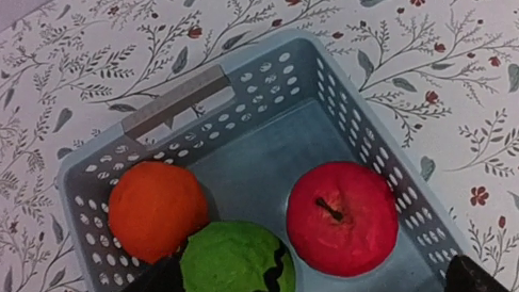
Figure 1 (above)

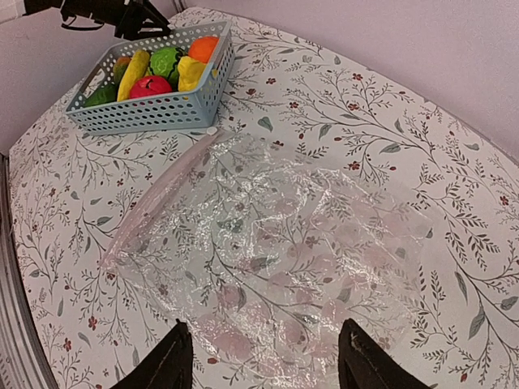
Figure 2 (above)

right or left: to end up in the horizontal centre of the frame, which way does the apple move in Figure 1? Left
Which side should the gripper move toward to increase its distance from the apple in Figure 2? Right
